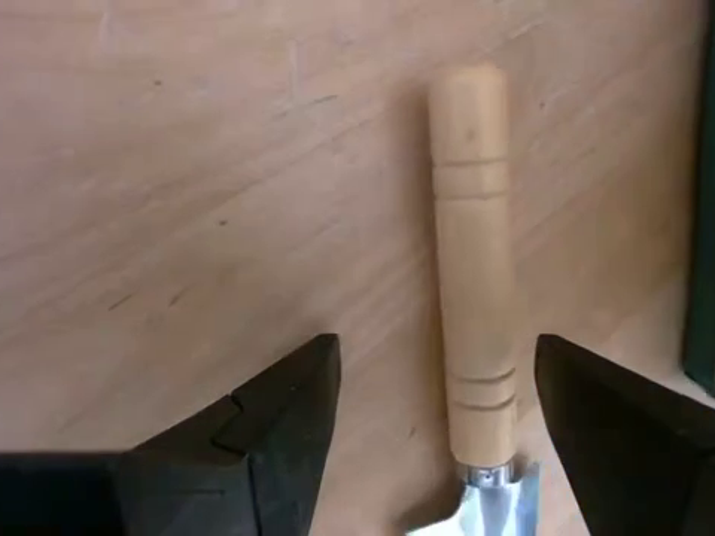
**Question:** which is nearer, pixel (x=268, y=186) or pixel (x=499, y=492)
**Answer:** pixel (x=268, y=186)

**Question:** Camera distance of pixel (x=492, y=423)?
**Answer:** 11.1 cm

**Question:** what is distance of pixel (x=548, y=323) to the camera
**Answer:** 13.4 cm

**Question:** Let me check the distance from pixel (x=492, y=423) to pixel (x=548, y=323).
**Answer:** 3.8 cm

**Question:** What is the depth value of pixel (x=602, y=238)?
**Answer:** 13.8 cm

